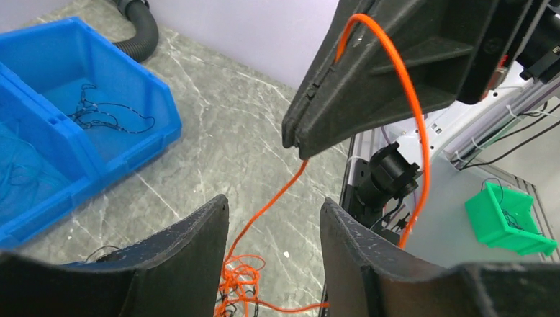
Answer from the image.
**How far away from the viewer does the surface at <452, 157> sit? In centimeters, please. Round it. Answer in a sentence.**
The surface at <452, 157> has a depth from the camera of 81 centimeters.

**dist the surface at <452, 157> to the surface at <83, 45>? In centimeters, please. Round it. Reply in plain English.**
Straight-line distance, the surface at <452, 157> to the surface at <83, 45>: 86 centimeters.

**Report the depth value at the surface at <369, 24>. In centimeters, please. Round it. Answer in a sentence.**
The camera sees the surface at <369, 24> at a depth of 10 centimeters.

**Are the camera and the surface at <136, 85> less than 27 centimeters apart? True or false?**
false

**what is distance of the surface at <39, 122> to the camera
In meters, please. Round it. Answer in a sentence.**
The depth of the surface at <39, 122> is 0.39 meters.

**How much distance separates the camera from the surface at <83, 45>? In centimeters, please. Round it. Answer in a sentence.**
The distance between the lens and the surface at <83, 45> is 53 centimeters.

